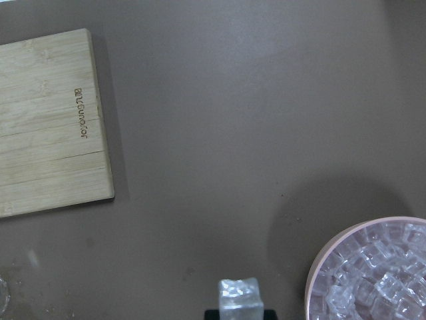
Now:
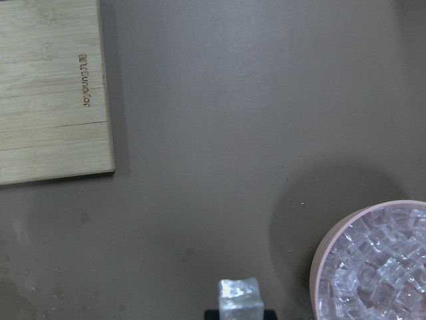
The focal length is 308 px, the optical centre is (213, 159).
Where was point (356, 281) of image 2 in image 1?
[351, 297]
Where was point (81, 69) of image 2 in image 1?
[77, 103]
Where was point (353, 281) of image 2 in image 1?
[348, 297]
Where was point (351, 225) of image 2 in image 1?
[341, 242]
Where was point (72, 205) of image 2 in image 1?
[77, 231]
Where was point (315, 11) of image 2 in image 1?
[301, 25]
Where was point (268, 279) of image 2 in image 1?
[268, 295]
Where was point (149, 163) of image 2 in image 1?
[146, 187]
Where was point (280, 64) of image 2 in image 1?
[268, 81]
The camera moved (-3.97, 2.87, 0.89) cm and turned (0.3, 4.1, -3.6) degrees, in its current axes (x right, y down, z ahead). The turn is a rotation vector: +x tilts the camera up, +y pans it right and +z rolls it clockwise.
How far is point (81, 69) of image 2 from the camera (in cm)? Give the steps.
In image 1: (77, 103)
Lens distortion: small
Without the rotation = (77, 103) rotated by (-0.3, -4.1, 3.6) degrees = (54, 93)
Shift in x = 54 - 81 = -27 px
Pixels from centre = 54 - 213 = -159 px
Depth = (focal length * move right - pixels from centre * move ahead) / shift = (308 * (-3.97) - (-159) * 0.89) / (-27) = (-1222.76 - (-141.51)) / (-27) = -1081.25 / (-27) = 40.0 cm
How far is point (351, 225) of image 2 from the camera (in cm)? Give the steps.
In image 1: (341, 242)
Lens distortion: small
Without the rotation = (341, 242) rotated by (-0.3, -4.1, 3.6) degrees = (311, 249)
Shift in x = 311 - 351 = -40 px
Pixels from centre = 311 - 213 = 98 px
Depth = (focal length * move right - pixels from centre * move ahead) / shift = (308 * (-3.97) - 98 * 0.89) / (-40) = (-1222.76 - 87.22) / (-40) = -1309.98 / (-40) = 32.7 cm
